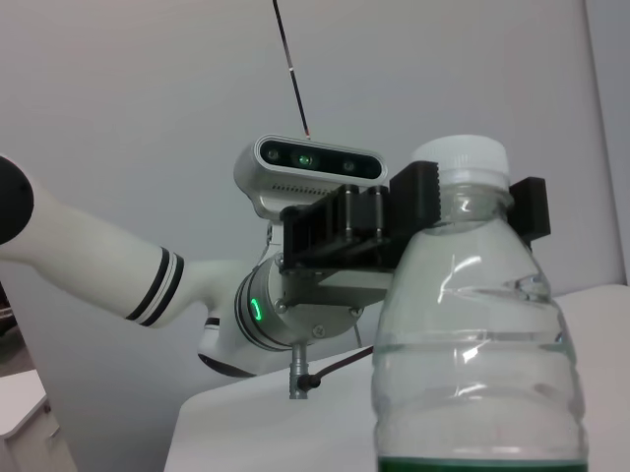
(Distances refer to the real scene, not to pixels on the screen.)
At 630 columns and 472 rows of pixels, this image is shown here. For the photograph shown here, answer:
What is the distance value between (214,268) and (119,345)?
14.91 inches

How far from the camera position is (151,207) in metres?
0.715

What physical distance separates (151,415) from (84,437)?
0.284 ft

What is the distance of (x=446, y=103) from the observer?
2.408ft

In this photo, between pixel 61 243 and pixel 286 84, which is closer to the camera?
pixel 61 243

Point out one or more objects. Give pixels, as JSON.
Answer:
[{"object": "cap", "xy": [460, 158]}]

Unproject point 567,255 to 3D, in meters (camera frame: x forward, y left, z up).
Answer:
(0.791, -0.324, -0.023)

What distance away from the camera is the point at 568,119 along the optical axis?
0.745 metres

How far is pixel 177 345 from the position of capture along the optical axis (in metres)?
0.756

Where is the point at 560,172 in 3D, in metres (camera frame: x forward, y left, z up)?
(0.762, -0.303, 0.083)

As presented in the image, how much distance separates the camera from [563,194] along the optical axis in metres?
0.769

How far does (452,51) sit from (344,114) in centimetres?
14.8

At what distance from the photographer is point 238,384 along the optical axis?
0.763m

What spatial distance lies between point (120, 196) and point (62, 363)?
8.70 inches

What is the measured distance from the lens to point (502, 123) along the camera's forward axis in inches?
29.26

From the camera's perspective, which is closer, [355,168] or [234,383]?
[355,168]

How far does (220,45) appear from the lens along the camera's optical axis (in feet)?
2.262
